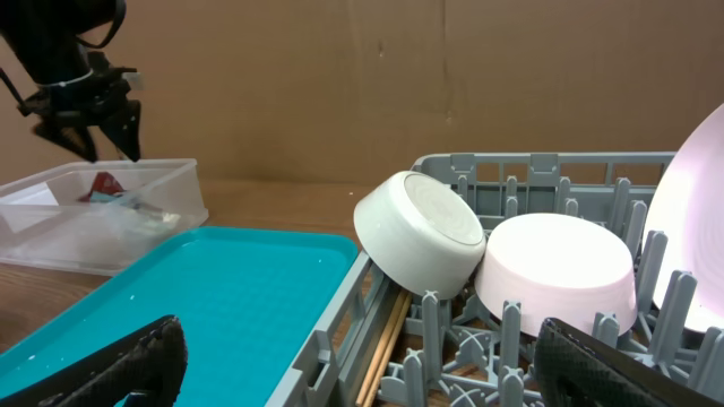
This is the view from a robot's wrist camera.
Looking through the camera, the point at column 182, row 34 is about 71.4 cm away.
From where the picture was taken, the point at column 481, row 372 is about 28.3 cm away.
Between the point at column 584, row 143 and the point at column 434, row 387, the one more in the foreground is the point at column 434, row 387.
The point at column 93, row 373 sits 6.5 cm from the camera.
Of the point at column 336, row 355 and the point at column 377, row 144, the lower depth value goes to the point at column 336, row 355.
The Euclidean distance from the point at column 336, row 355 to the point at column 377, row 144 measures 45.4 cm.
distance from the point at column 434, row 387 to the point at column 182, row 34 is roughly 75.9 cm
